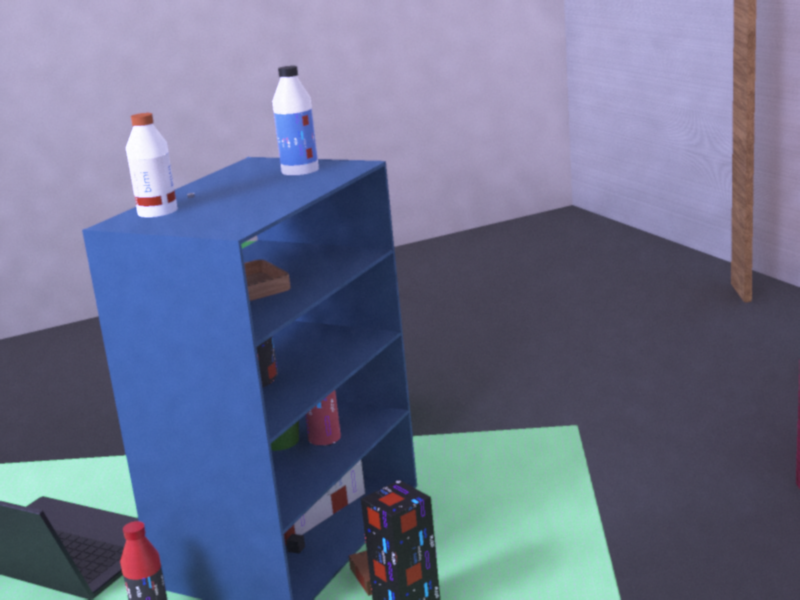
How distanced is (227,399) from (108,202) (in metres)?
3.696

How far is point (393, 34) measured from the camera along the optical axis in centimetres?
547.1

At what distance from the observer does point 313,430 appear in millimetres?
1870

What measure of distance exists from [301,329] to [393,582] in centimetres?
52.2

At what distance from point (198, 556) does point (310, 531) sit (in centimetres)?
23.5

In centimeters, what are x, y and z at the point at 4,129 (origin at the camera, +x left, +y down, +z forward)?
(165.3, -71.3, 481.9)

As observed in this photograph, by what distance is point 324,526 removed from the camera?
1.926 meters

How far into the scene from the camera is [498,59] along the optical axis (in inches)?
226.61

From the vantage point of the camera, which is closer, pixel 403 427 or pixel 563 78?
pixel 403 427

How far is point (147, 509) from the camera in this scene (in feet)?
5.754

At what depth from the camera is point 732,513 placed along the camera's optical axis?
3.212 meters

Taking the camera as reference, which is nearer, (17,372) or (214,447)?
(214,447)

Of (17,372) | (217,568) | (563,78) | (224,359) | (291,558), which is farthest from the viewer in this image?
(563,78)

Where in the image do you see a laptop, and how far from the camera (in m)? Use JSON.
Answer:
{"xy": [46, 553], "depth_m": 1.754}

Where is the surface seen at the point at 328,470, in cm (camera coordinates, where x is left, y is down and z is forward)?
(11.2, 26.7, 180.3)

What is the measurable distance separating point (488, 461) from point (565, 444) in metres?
0.151

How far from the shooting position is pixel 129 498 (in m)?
2.089

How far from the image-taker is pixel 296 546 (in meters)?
1.852
